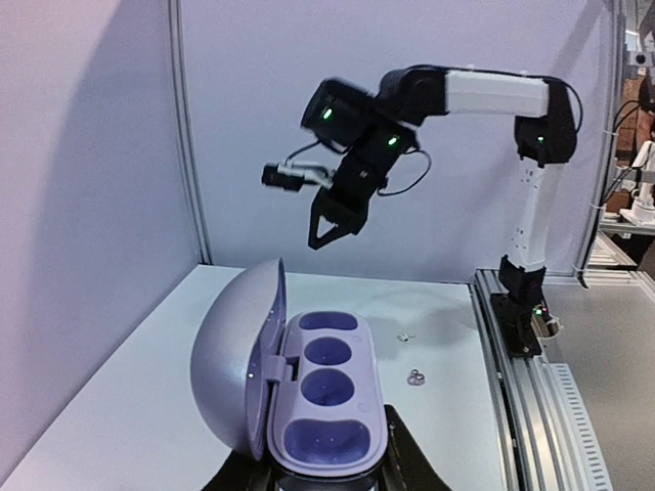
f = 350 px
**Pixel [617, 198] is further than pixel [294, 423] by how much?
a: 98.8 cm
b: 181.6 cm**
a

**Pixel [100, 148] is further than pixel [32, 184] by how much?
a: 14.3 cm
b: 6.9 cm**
a

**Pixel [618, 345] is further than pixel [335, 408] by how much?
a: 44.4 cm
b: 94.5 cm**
a

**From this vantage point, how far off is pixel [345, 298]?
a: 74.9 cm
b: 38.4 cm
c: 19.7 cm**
a

